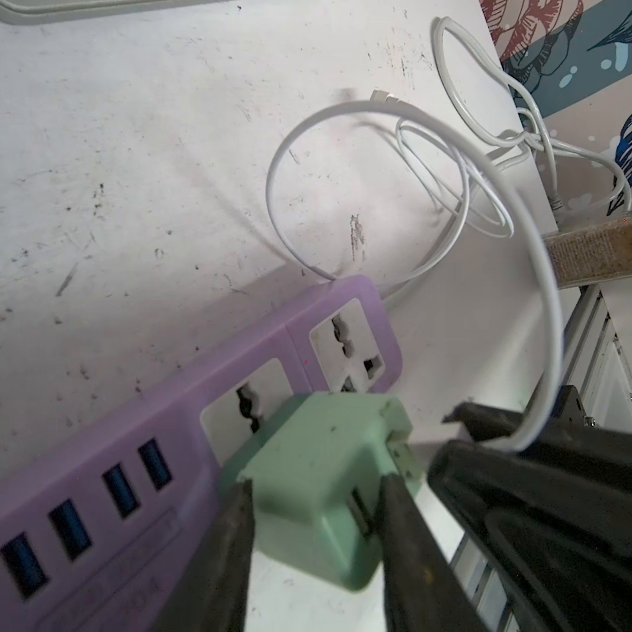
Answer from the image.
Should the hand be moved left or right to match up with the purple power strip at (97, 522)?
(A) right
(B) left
(B)

